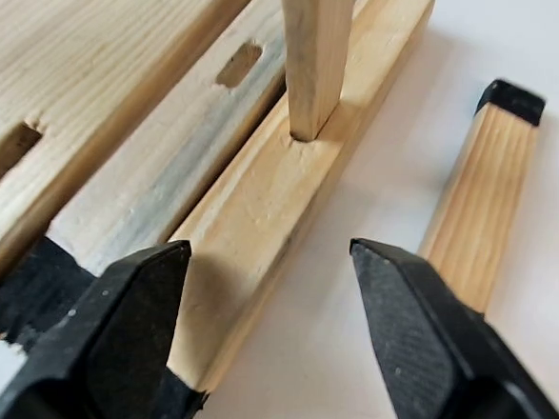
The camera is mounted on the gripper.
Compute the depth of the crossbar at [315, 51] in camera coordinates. Looks like 8.5 centimeters.
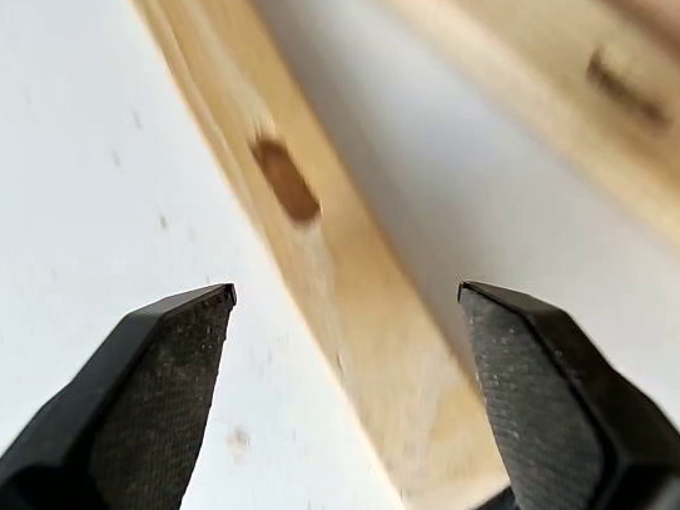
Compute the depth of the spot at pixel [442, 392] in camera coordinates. Looks like 11.5 centimeters.
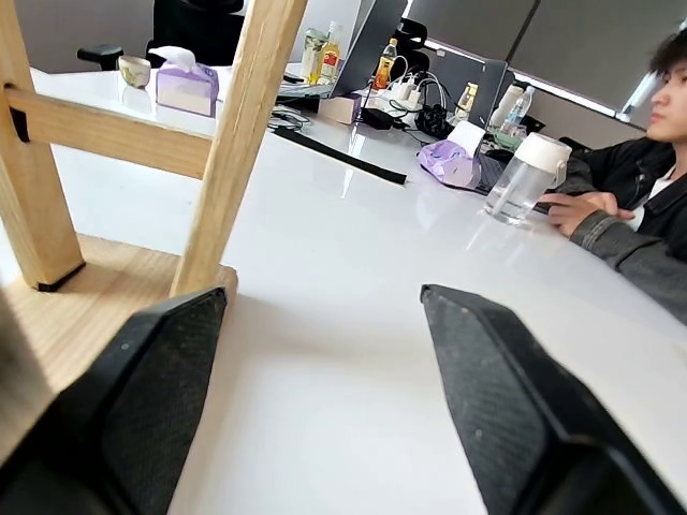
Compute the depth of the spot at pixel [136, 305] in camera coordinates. Looks like 21.3 centimeters.
